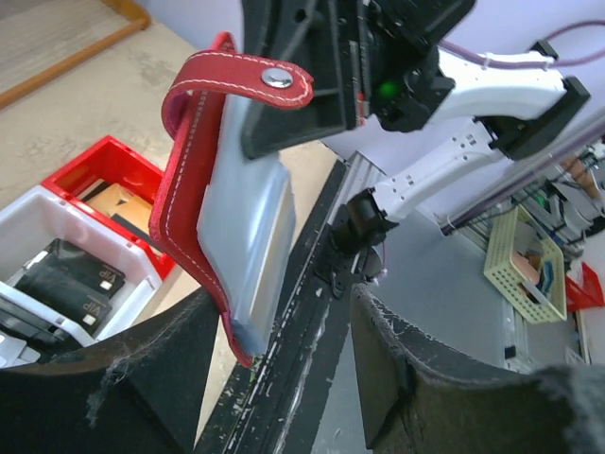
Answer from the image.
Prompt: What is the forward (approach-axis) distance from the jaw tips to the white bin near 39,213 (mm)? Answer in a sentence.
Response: The approach-axis offset between the TCP and the white bin near 39,213 is 232 millimetres.

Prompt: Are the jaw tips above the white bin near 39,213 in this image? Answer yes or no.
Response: No.

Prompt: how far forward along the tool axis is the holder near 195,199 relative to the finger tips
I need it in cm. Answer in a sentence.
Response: Projected onto the approach axis, the distance from the fingertips to the holder near 195,199 comes to 1.0 centimetres.

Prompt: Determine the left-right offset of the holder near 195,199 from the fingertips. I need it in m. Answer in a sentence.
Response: The side offset from the fingertips to the holder near 195,199 works out to 0.030 metres left.

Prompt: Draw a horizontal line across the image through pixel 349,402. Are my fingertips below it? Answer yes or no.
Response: No.

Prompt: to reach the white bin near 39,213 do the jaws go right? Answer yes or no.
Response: no

